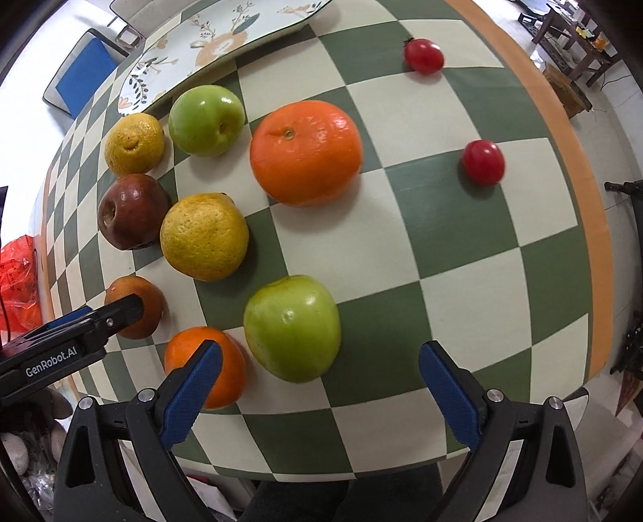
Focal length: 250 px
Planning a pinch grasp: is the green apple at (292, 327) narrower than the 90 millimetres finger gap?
Yes
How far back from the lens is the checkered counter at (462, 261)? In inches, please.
5.2 inches
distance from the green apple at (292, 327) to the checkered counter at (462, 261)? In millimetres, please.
105 millimetres
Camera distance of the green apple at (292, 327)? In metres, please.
0.111 metres
